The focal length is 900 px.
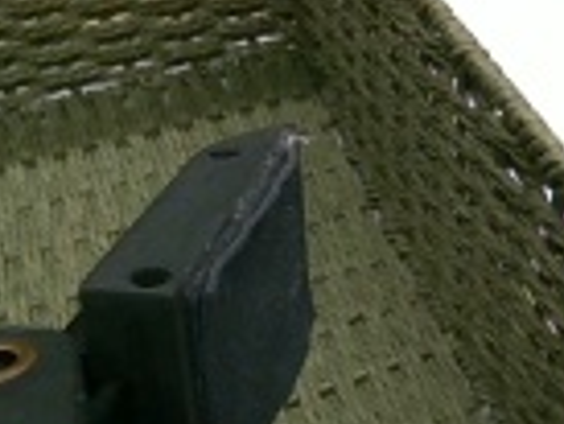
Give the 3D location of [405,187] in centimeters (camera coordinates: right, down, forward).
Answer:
(4.2, -0.8, 30.1)

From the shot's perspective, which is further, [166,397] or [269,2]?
[269,2]

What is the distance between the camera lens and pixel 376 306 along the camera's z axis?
307mm

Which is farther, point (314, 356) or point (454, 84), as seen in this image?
point (314, 356)

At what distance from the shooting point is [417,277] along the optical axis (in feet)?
1.02

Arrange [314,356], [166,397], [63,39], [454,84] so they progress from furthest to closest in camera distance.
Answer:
1. [63,39]
2. [314,356]
3. [454,84]
4. [166,397]

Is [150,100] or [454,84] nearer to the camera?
[454,84]

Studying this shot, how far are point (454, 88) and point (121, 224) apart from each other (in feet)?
0.54

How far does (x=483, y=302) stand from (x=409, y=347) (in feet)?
0.16

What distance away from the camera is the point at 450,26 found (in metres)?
0.22

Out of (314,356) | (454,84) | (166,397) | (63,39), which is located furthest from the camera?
(63,39)

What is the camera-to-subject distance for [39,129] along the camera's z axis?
39.9cm

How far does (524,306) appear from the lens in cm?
22.2

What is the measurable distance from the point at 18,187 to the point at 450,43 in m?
0.21

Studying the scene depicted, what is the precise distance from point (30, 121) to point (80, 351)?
338 millimetres

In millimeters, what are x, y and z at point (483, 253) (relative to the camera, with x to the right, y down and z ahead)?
(55, 11, 241)

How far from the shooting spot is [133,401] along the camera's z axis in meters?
0.08

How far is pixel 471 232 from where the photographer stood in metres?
0.25

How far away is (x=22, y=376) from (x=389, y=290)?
0.794 feet

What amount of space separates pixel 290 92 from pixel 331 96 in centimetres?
3.4

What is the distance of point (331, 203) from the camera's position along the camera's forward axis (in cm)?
34.6

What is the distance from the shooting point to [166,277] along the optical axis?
80 millimetres

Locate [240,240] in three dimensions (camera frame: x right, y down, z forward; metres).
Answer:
(-0.003, 0.003, 0.087)
